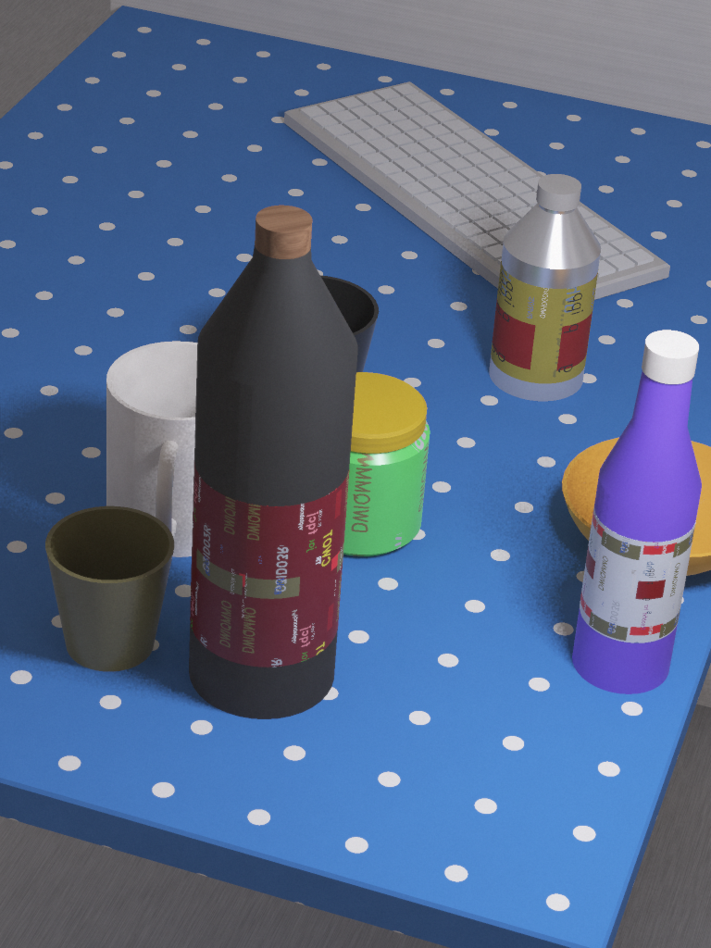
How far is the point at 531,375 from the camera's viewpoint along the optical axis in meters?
1.69

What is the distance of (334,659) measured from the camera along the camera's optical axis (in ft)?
4.65

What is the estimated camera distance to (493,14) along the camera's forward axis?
208.7cm

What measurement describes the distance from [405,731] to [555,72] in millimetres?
877

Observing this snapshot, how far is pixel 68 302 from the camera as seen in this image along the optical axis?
176.9cm

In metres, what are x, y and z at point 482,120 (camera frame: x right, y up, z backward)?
(0.110, 0.306, -2.056)

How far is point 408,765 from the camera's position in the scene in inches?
54.07

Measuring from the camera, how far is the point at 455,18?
6.894 feet

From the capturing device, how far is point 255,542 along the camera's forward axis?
132.4 centimetres

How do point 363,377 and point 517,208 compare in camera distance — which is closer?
point 363,377

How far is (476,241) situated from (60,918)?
736 millimetres

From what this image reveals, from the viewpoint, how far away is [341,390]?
1.29 meters

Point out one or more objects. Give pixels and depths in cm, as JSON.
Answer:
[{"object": "bottle", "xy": [270, 480], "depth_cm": 129.9}, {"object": "cup", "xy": [109, 608], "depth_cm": 138.7}]

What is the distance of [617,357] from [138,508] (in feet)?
1.40

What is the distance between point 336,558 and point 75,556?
0.17 m

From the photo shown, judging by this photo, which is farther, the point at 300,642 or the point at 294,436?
the point at 300,642

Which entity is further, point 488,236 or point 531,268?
point 488,236

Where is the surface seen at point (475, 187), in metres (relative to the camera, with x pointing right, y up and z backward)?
(0.097, 0.232, -1.919)
